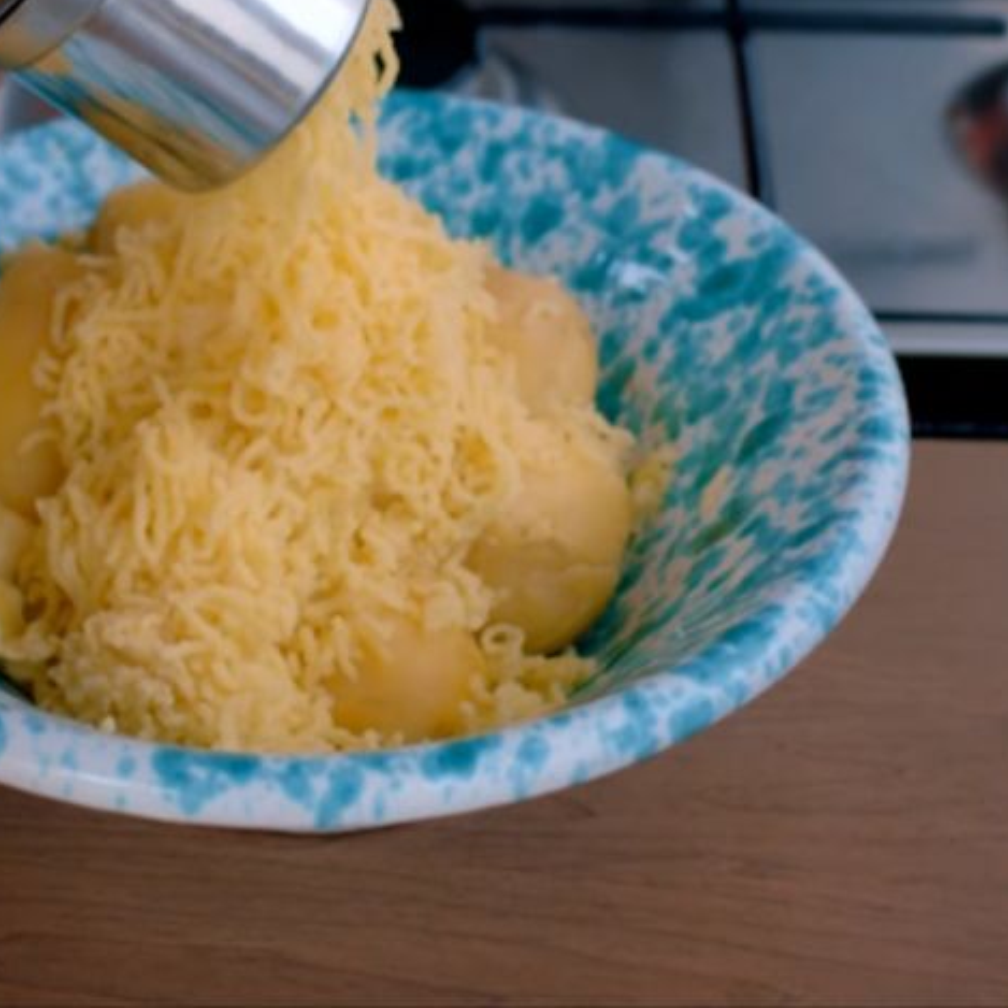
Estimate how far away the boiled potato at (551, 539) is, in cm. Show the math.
Opposite edges: (618, 454), (522, 648)
True span ≈ 7.9 cm
Span in the image = √((618 - 522)² + (648 - 454)²) = 216 px
Focal length ≈ 2200 px
Distance = focal length · true span / span in the image = 2200 · 7.9 / 216 = 80.5 cm
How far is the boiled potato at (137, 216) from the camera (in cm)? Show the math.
Opposite edges: (86, 244), (183, 194)
True span ≈ 4.4 cm
Span in the image = √((183 - 86)² + (244 - 194)²) = 109 px
Distance = focal length · true span / span in the image = 2200 · 4.4 / 109 = 88.8 cm
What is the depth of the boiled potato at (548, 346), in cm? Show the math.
Opposite edges: (501, 266), (561, 410)
True span ≈ 6.1 cm
Span in the image = √((561 - 501)² + (410 - 266)²) = 156 px
Distance = focal length · true span / span in the image = 2200 · 6.1 / 156 = 86.0 cm
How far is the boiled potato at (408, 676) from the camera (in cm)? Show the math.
Opposite edges: (334, 682), (480, 682)
True span ≈ 5.0 cm
Span in the image = 480 - 334 = 146 px
Distance = focal length · true span / span in the image = 2200 · 5.0 / 146 = 75.3 cm
